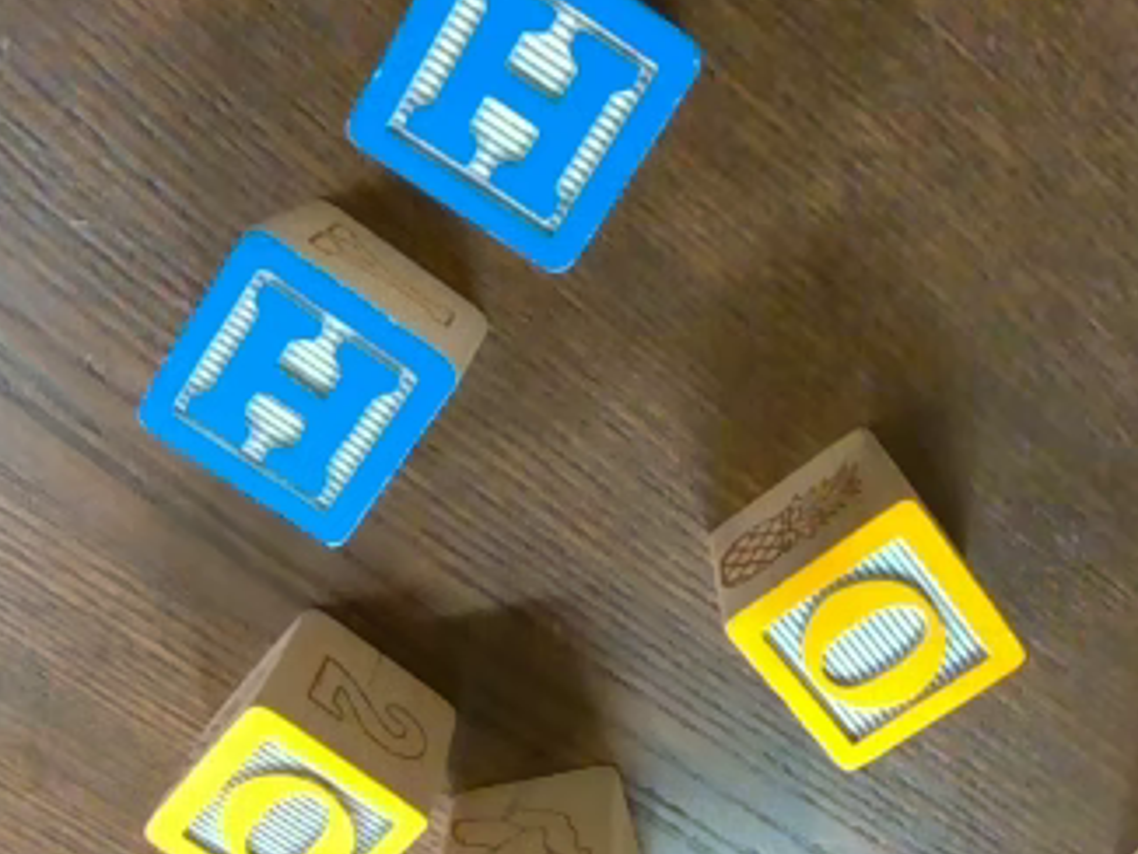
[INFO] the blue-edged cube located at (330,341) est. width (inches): 1
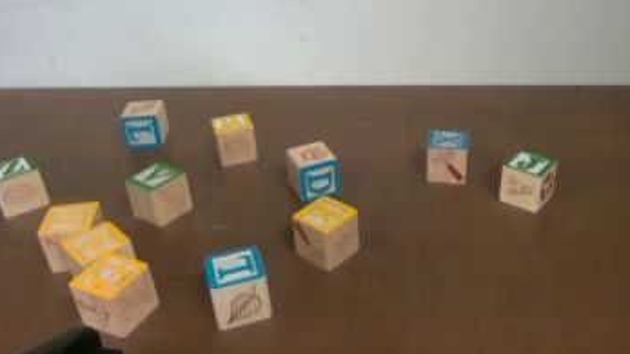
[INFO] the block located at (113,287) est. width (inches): 2
